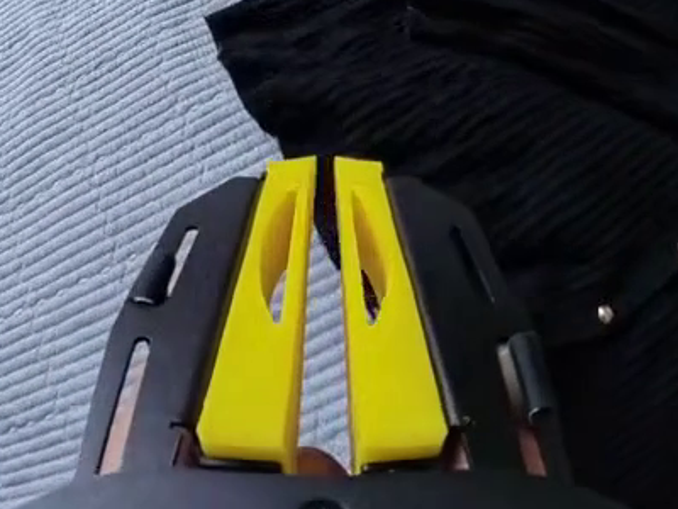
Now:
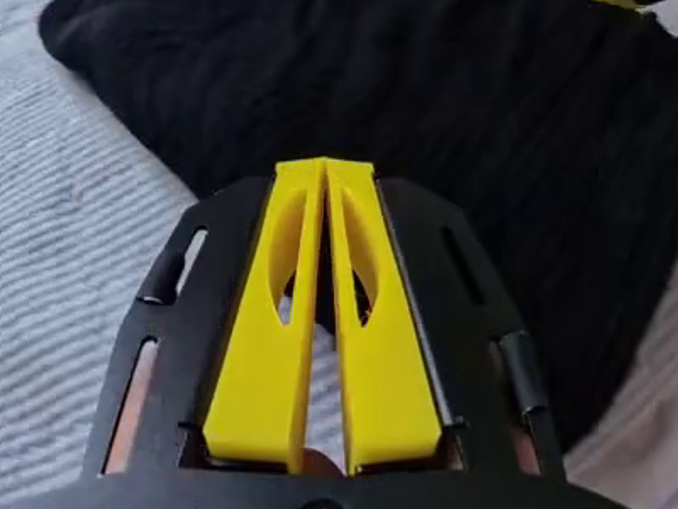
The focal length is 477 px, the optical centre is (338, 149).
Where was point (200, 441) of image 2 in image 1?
on the gripper
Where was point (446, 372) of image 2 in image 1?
on the gripper
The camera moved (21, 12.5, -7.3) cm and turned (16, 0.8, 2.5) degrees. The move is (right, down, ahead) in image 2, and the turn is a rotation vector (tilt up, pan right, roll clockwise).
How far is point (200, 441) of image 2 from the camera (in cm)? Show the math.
Same point in image 1: it moves with the camera, so can't triangulate
Depth by eye ≈ 6.2 cm
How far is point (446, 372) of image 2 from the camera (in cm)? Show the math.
Same point in image 1: it moves with the camera, so can't triangulate
Depth by eye ≈ 7.0 cm
